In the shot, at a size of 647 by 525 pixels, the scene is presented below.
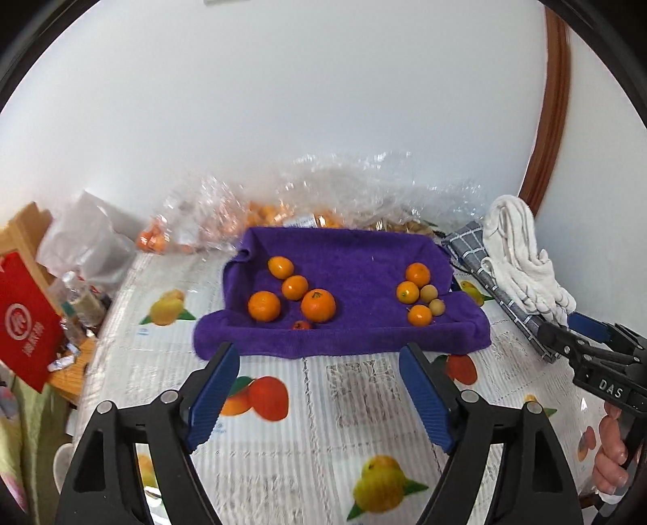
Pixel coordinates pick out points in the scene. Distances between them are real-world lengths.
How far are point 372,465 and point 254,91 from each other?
569mm

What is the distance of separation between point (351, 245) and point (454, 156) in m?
0.340

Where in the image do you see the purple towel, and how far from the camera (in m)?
(343, 282), 0.366 m

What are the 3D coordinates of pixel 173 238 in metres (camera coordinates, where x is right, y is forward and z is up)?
(-0.248, 0.363, 0.071)

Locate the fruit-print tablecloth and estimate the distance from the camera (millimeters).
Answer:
[351, 407], 238 millimeters

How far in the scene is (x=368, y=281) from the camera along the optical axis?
1.222ft

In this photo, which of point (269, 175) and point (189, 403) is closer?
point (189, 403)

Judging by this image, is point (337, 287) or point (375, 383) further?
point (337, 287)

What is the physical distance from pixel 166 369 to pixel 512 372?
0.466 m

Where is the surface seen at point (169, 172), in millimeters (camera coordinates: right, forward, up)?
(-317, 417, 227)

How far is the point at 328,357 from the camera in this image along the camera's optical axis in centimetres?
28.1

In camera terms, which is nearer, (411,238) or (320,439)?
(320,439)

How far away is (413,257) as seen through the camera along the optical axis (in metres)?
0.415

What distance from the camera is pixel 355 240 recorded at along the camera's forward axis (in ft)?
1.377

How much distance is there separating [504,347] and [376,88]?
1.648 feet

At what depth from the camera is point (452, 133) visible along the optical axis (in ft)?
1.370

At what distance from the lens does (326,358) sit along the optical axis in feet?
0.917

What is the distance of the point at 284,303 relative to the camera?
327mm

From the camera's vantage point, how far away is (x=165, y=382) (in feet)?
0.753

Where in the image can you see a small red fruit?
(301, 325)
